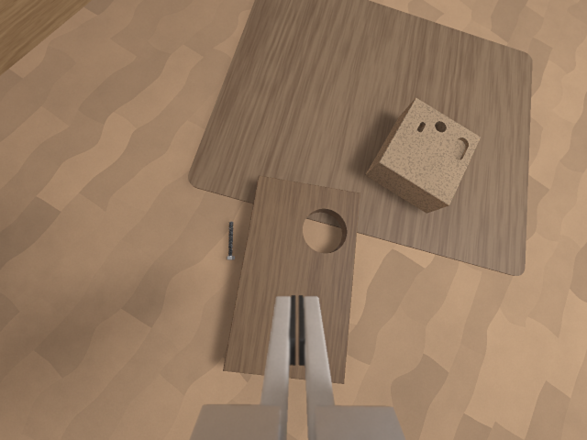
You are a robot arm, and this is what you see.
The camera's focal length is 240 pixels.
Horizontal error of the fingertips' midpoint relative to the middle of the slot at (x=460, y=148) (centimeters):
19.6
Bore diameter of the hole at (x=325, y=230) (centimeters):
3.8
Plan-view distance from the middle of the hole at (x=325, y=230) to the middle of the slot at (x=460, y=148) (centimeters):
14.1
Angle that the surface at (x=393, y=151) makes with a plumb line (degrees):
89
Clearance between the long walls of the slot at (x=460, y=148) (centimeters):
1.2
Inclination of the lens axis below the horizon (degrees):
77
